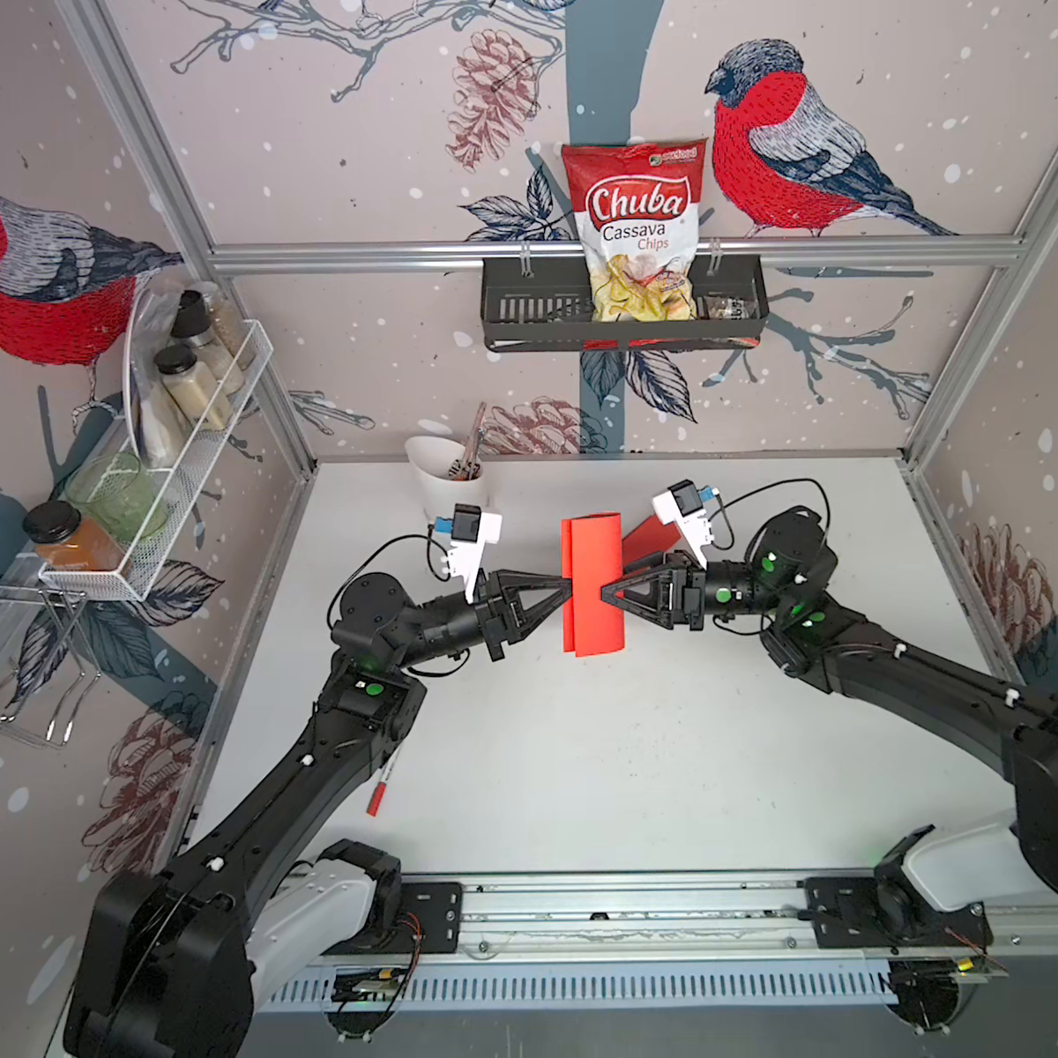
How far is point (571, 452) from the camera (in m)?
1.275
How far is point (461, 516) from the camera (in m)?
0.616
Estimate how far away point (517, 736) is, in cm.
89.9
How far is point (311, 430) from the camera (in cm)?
122.8
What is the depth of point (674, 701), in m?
0.928
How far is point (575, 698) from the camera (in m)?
0.928
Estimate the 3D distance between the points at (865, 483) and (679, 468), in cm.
34.9
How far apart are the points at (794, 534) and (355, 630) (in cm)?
41.2
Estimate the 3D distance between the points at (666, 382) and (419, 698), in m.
0.772
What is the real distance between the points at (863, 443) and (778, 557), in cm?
78.6
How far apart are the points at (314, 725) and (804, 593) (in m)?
0.460
